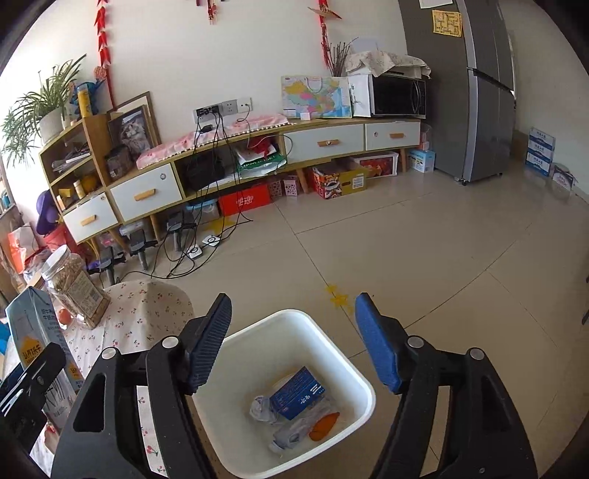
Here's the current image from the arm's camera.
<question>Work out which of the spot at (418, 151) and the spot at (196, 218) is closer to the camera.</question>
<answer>spot at (196, 218)</answer>
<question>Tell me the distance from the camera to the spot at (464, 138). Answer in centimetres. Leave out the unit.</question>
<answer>104.1</answer>
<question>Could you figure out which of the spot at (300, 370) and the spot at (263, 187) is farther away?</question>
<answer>spot at (263, 187)</answer>
